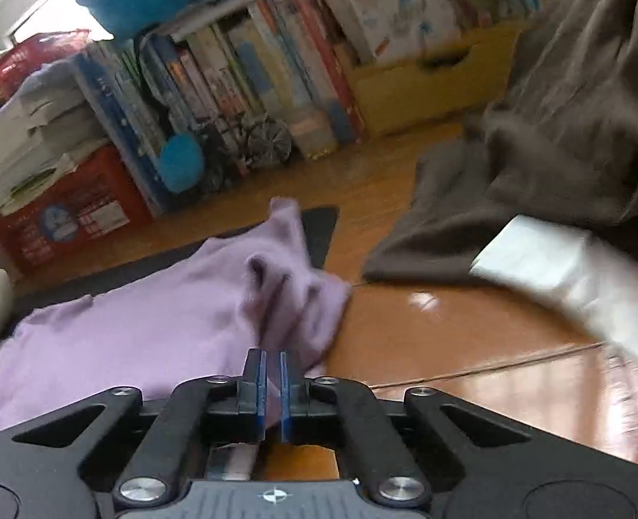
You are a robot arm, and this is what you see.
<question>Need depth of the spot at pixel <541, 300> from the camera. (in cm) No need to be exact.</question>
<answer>22 cm</answer>
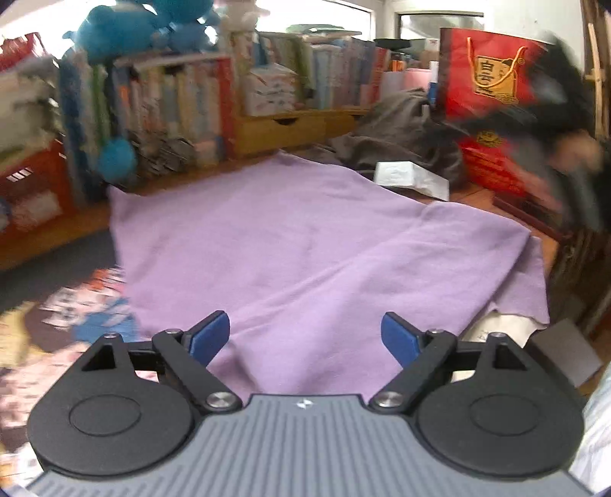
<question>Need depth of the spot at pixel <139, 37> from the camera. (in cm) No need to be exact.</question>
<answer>35 cm</answer>
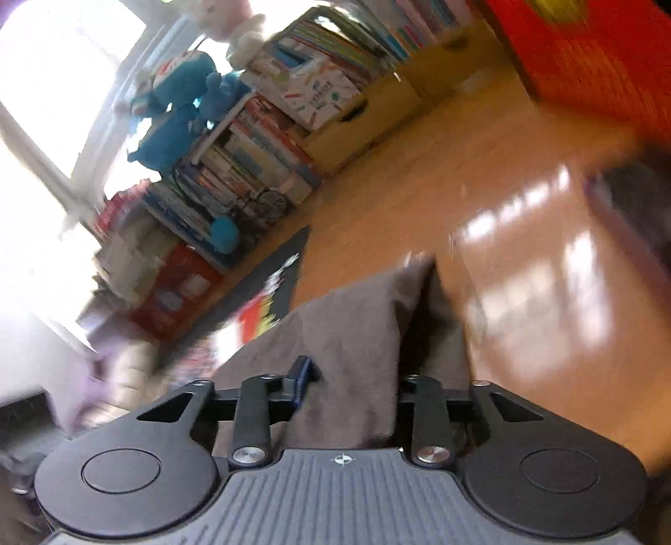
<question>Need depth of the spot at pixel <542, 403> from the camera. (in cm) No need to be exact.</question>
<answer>11 cm</answer>
